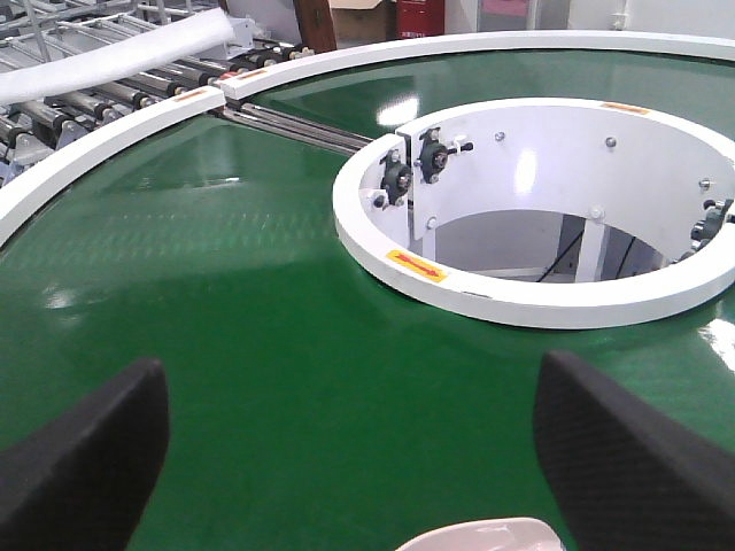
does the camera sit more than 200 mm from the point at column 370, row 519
yes
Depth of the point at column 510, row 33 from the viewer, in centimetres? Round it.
approx. 152 cm
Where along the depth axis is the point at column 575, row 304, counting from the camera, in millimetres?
approx. 587 mm
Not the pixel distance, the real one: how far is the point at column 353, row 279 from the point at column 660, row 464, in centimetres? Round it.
approx. 64 cm
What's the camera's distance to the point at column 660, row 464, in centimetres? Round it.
approx. 8 cm
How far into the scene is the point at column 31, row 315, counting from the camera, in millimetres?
approx. 704 mm
